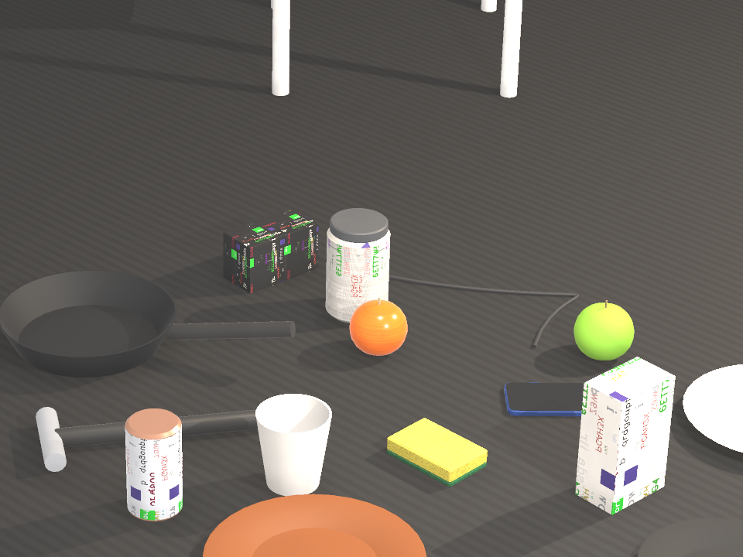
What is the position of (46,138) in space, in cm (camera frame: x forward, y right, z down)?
(372.1, -51.4, -22.2)

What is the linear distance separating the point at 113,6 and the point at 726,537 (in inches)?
73.62

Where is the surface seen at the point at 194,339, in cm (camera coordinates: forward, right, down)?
(310.6, -23.4, 8.0)

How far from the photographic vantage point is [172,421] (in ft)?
9.039

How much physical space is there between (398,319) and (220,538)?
50.0 centimetres

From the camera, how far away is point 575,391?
3060 millimetres

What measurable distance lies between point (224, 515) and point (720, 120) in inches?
55.03

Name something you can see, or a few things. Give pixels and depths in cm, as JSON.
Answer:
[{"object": "sponge", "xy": [436, 452], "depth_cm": 289.2}, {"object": "hammer", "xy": [115, 432], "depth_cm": 292.1}]

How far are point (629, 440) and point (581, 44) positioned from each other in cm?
146.2

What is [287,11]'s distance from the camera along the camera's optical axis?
3823 millimetres

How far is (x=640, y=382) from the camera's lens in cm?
279.0

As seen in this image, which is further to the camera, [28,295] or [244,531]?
[28,295]

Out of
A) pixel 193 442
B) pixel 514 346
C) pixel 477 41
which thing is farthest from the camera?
pixel 477 41

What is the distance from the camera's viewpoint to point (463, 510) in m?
2.825

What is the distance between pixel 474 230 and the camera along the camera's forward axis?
3.478 metres

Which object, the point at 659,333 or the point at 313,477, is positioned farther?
the point at 659,333

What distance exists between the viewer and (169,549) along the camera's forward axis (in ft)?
8.979

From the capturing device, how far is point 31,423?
2972 mm
